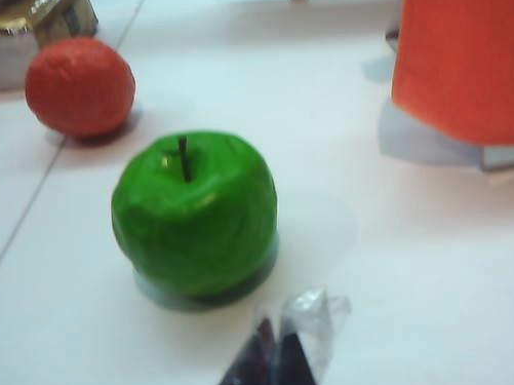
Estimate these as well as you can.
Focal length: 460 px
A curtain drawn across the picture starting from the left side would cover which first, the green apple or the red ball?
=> the red ball
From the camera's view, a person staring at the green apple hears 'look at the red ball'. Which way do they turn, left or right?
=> left
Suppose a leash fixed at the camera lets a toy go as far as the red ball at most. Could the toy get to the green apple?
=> yes
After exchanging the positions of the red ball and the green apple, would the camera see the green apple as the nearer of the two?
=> no
